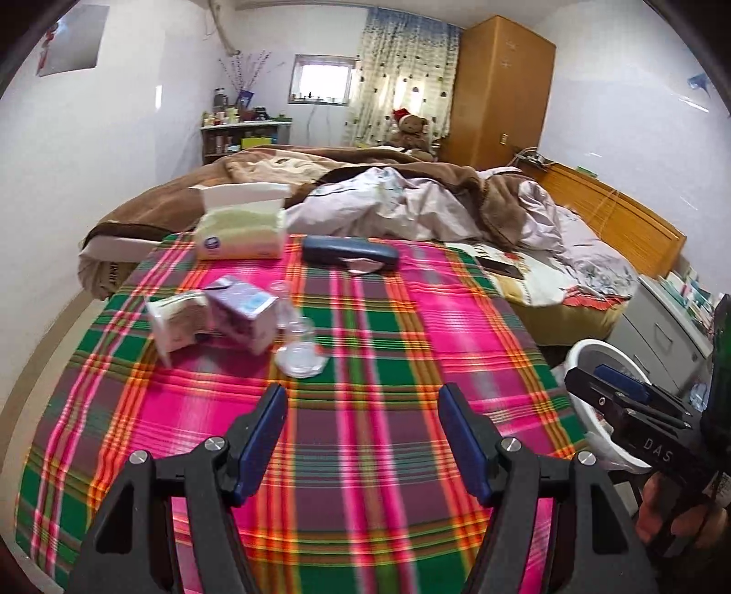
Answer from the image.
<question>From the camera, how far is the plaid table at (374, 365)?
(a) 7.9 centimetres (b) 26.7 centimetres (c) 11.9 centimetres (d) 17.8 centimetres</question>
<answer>b</answer>
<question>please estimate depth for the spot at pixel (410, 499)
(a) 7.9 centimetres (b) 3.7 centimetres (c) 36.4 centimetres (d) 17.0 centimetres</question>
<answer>d</answer>
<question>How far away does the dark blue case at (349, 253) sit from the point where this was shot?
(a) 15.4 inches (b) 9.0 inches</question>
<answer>a</answer>
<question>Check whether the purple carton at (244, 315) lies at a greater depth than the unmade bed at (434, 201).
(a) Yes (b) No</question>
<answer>b</answer>
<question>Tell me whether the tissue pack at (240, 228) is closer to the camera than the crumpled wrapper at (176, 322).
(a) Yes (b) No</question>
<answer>b</answer>
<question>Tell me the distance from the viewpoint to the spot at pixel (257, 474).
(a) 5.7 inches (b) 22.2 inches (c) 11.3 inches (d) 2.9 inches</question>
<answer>d</answer>
